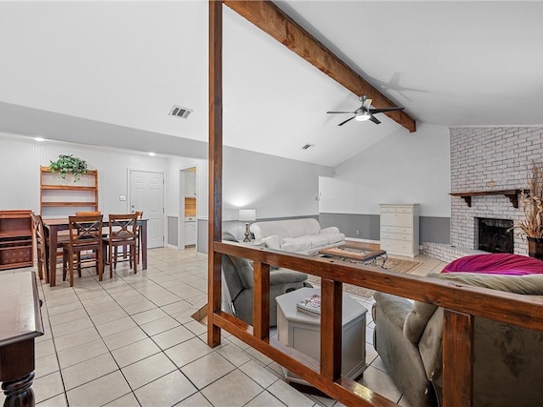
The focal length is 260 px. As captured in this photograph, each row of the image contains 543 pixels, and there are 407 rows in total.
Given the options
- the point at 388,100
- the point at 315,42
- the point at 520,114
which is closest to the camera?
the point at 315,42

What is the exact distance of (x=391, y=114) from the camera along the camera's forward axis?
5470mm

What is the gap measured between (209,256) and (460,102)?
4.48 m

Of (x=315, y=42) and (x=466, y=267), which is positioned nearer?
(x=466, y=267)

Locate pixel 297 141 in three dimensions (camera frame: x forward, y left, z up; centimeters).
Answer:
(581, -58, 139)

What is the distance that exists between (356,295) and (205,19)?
3.74 meters

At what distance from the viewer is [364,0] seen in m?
2.14

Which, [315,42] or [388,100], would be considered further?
[388,100]

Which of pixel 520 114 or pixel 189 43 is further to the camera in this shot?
pixel 520 114

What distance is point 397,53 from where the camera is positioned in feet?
9.69

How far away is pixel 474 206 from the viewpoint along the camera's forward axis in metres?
5.47

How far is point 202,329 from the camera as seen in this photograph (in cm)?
237

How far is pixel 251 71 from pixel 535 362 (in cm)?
380

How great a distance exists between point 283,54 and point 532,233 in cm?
478

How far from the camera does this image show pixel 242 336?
1.80 meters

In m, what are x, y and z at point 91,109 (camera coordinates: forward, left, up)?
(3.48, 2.35, 1.24)

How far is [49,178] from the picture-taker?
5.48m

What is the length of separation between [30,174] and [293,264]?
245 inches

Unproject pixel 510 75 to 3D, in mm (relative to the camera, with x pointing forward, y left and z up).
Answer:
(2723, -2571, 1377)

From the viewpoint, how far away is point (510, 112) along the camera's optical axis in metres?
4.00

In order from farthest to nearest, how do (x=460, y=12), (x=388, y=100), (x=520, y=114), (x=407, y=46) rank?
(x=388, y=100) > (x=520, y=114) > (x=407, y=46) > (x=460, y=12)

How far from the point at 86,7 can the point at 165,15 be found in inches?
26.3

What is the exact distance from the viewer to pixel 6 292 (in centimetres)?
114
